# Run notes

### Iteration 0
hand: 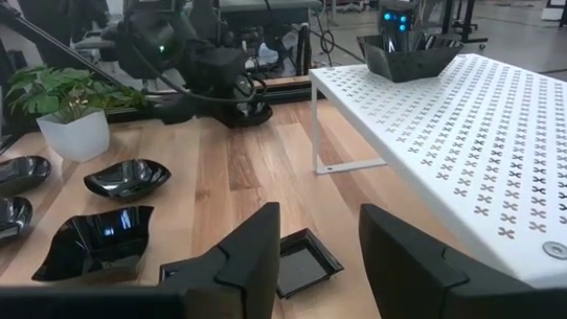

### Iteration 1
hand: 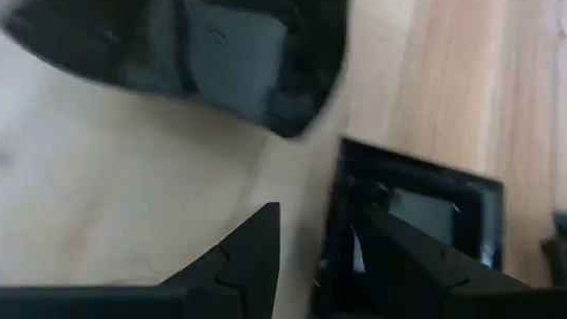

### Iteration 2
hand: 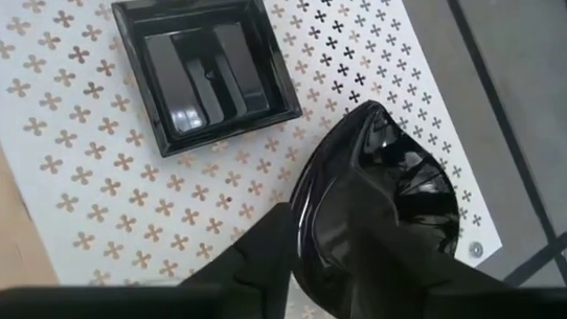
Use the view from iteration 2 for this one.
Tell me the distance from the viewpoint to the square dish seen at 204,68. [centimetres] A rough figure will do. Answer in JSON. {"value_cm": 15}
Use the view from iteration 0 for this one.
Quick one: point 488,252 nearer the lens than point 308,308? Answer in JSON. {"value": true}
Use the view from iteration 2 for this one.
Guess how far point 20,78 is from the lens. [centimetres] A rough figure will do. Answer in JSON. {"value_cm": 13}
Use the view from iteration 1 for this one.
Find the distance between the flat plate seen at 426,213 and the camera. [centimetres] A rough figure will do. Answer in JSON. {"value_cm": 12}
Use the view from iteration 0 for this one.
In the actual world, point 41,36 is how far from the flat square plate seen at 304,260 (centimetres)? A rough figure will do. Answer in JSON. {"value_cm": 58}
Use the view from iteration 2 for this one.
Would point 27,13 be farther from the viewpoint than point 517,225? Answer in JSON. {"value": false}
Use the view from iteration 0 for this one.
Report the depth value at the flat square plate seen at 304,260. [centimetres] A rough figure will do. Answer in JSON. {"value_cm": 32}
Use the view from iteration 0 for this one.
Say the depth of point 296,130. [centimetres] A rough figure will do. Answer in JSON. {"value_cm": 58}
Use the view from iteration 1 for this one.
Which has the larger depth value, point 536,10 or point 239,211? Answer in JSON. {"value": "point 536,10"}
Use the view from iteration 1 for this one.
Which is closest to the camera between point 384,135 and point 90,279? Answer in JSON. {"value": "point 90,279"}
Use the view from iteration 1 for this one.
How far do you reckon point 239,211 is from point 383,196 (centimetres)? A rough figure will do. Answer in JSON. {"value_cm": 5}
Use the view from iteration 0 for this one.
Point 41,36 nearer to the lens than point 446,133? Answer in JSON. {"value": false}
